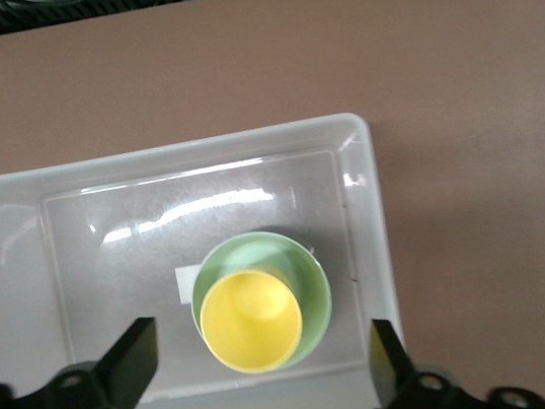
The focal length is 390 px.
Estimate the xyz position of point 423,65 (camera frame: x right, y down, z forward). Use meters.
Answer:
(0.144, -0.132, 0.365)

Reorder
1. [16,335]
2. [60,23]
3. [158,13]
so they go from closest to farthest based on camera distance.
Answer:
1. [16,335]
2. [158,13]
3. [60,23]

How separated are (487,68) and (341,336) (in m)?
0.293

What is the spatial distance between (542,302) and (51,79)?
52.5cm

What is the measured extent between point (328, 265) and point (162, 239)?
16.3 centimetres

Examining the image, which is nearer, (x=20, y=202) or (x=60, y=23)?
(x=20, y=202)

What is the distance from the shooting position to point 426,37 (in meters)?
0.364

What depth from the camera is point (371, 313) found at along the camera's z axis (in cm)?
37.3

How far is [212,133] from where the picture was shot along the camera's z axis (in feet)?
1.248

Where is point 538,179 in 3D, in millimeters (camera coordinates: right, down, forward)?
(254, -24, 362)

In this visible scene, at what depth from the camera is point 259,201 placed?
38.0 cm

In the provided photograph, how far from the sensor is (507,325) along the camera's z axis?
0.371 m

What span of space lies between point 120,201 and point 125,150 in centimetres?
5.0

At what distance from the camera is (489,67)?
0.361 m

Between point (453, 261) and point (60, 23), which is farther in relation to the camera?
point (60, 23)

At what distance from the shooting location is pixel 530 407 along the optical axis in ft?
0.304

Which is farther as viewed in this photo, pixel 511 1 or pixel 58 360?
pixel 58 360

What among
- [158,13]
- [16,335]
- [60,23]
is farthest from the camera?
[60,23]

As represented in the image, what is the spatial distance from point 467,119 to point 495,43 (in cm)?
7.7

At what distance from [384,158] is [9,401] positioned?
33.2cm

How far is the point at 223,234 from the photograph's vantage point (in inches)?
15.11

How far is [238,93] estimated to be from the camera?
0.377m

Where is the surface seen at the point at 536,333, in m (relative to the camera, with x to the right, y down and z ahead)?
(0.255, 0.125, 0.369)
